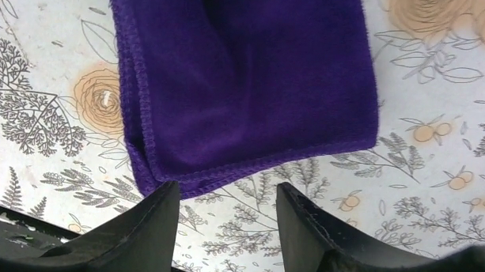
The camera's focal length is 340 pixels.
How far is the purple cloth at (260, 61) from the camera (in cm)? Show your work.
Actual size ≈ 12.4 cm
Edge pixels: (121, 78), (368, 48)
Apparent size = √((368 - 121)² + (78 - 48)²) = 249 px
Distance = focal length × actual size / apparent size = 340 × 12.4 / 249 = 16.9 cm
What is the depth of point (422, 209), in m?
0.226
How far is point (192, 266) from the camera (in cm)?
25.7
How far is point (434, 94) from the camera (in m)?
0.185
